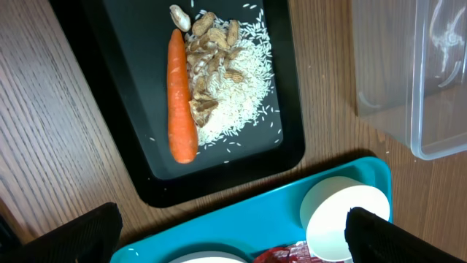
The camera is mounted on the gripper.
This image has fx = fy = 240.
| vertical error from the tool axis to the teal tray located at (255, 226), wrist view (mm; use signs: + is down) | +199 |
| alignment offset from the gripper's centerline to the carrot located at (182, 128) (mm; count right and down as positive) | [-52, +32] |
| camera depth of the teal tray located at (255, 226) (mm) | 341 |
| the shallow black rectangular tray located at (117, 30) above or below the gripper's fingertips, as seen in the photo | above |
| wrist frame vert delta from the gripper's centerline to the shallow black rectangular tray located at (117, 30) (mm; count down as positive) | -61 |
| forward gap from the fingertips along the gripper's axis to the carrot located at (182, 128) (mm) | 149 |
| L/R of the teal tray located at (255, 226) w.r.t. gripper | right |
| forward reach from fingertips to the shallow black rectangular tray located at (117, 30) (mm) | 174 |
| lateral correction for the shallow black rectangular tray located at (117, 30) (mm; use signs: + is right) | -111 |
